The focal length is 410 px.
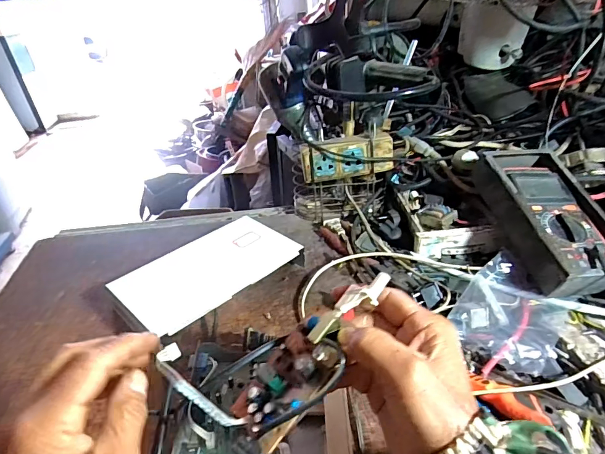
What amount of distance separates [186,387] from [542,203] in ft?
1.606

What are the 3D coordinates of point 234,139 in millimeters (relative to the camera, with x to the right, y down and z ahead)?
(-416, -538, 2512)

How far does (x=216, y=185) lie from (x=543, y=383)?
5.695 feet

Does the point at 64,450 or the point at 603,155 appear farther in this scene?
the point at 603,155

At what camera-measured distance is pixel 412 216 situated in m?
0.607

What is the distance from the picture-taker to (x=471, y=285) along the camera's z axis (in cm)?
49.5

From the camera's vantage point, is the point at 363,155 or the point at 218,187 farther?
the point at 218,187

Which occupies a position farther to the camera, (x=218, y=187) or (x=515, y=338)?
(x=218, y=187)

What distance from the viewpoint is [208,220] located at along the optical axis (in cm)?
72.0

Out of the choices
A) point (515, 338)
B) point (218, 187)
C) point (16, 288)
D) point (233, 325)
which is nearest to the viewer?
point (515, 338)

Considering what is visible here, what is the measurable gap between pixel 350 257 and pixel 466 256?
0.536 ft

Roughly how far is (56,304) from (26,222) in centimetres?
227.6

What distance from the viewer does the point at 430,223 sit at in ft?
1.935

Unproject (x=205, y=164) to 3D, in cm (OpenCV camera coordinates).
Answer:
(-63.4, -41.1, 267.6)

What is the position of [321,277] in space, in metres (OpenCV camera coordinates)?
(0.026, 0.069, 0.557)

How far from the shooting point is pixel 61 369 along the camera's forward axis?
0.816 ft

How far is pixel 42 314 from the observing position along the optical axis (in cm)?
51.6

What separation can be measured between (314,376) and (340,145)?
15.19 inches

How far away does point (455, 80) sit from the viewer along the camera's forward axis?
844 mm

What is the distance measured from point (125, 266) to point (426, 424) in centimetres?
49.4

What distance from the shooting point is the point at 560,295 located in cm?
46.2

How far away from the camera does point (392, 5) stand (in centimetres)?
98.9

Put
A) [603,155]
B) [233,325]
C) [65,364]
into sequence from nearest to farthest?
[65,364]
[233,325]
[603,155]
